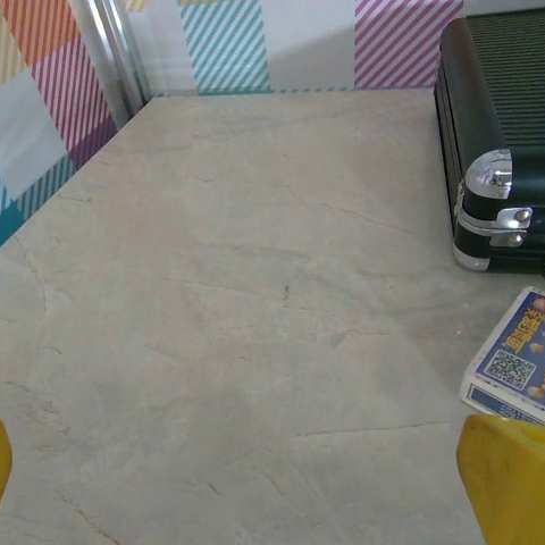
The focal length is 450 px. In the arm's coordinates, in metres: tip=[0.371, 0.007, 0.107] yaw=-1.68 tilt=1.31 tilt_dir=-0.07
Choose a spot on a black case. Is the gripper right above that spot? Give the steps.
Black case: pixel (516, 90)
Where the gripper would land: below the picture
Error right in the picture ≈ 0.148 m
Error up in the picture ≈ 0.184 m
Picture right, in the arm's axes = (cos(yaw), sin(yaw)) = (cos(-1.68), sin(-1.68)) = (-0.109, -0.994)
Picture up, in the arm's axes = (-sin(yaw), cos(yaw)) = (0.994, -0.109)
Move = error right × picture right + error up × picture up = 0.148 × (-0.109, -0.994) + 0.184 × (0.994, -0.109) = (0.167, -0.167) m
New position = tip + move = (0.371, 0.007) + (0.167, -0.167) = (0.538, -0.160) m
Distance to move = √(0.167² + (-0.167)²) = 0.236 m
Lined up (within 0.02 m)? 0.236 ≥ 0.02, so no
